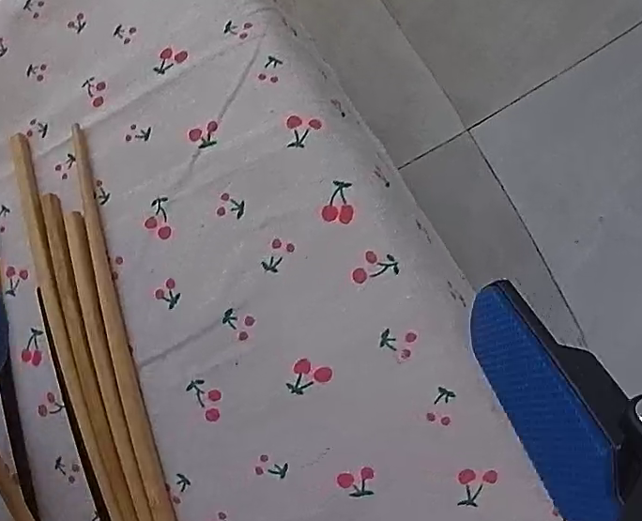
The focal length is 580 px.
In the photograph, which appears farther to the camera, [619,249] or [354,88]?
[354,88]

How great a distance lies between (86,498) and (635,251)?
0.436 meters

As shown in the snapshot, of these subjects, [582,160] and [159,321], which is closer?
[159,321]

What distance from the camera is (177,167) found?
240mm

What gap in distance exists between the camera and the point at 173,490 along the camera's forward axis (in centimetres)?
21.8

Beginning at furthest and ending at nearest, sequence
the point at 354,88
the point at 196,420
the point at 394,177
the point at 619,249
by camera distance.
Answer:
the point at 354,88, the point at 619,249, the point at 394,177, the point at 196,420

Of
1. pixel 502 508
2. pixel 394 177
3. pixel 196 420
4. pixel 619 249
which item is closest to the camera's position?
pixel 502 508

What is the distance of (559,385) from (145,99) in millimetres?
222

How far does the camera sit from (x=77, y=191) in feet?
0.814

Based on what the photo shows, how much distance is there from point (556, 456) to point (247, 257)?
0.161 meters

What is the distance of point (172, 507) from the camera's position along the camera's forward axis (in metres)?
0.217

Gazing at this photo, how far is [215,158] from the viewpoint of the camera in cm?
23.7

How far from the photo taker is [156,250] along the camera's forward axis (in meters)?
0.236

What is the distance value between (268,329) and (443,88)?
35.0 cm

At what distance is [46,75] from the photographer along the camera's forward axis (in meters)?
0.263

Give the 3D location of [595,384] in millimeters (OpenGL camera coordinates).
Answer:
(44, -21, -84)

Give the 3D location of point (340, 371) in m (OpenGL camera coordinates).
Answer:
(0.008, -0.041, -0.213)

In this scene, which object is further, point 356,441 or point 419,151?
point 419,151

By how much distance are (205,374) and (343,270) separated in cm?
6.7

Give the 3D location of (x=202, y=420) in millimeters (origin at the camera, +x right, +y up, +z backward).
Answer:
(-45, -64, -221)

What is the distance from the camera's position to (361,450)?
207 millimetres

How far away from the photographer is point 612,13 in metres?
0.469

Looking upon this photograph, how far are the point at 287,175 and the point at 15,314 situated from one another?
0.473ft
